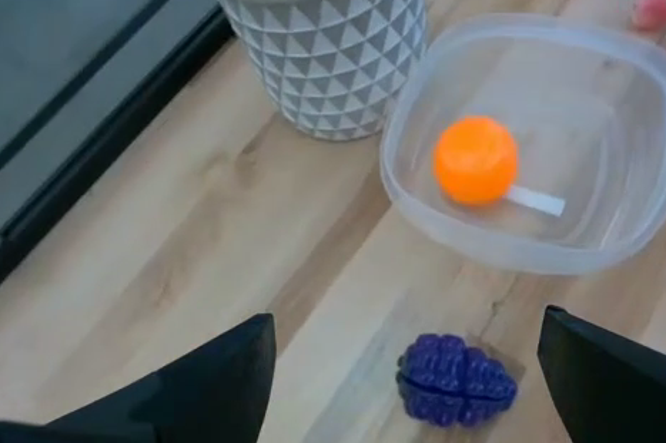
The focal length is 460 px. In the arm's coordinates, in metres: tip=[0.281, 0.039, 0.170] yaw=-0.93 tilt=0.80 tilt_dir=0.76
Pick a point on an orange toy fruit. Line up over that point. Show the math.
Orange toy fruit: pixel (475, 163)
Where the gripper would land: (415, 407)
Gap right in the picture ~ 0.044 m
Gap up in the picture ~ 0.137 m
Picture right, in the arm's axes = (cos(yaw), sin(yaw)) = (cos(-0.93), sin(-0.93)) = (0.598, -0.802)
Picture up, in the arm's axes = (-sin(yaw), cos(yaw)) = (0.802, 0.598)
Move = gap right * picture right + gap up * picture up = 0.044 * (0.598, -0.802) + 0.137 * (0.802, 0.598) = (0.136, 0.047) m
Target = tip + move = (0.281, 0.039) + (0.136, 0.047) = (0.417, 0.086) m
Length of the move = sqrt(0.136**2 + 0.047**2) = 0.144 m
Already lined up (within 0.02 m)? 0.144 >= 0.02, so no
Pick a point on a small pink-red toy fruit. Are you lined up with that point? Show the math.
Small pink-red toy fruit: pixel (646, 19)
Where the gripper would land: (415, 407)
Gap right in the picture ~ 0.187 m
Gap up in the picture ~ 0.274 m
Picture right, in the arm's axes = (cos(yaw), sin(yaw)) = (cos(-0.93), sin(-0.93)) = (0.598, -0.802)
Picture up, in the arm's axes = (-sin(yaw), cos(yaw)) = (0.802, 0.598)
Move = gap right * picture right + gap up * picture up = 0.187 * (0.598, -0.802) + 0.274 * (0.802, 0.598) = (0.332, 0.014) m
Target = tip + move = (0.281, 0.039) + (0.332, 0.014) = (0.613, 0.053) m
Length of the move = sqrt(0.332**2 + 0.014**2) = 0.332 m
Lined up (within 0.02 m)? 0.332 >= 0.02, so no
